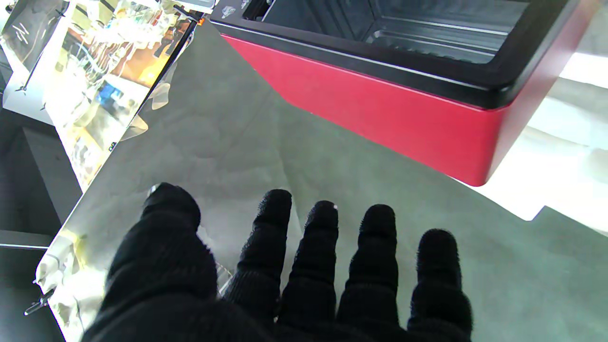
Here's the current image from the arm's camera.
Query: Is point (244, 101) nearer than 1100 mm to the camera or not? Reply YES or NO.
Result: YES
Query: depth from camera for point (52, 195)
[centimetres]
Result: 336.2 cm
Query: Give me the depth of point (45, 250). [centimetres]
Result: 271.2 cm
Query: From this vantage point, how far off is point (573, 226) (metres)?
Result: 0.408 m
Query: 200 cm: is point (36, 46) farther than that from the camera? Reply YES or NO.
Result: YES
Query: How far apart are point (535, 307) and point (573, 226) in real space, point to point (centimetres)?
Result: 14.4 cm
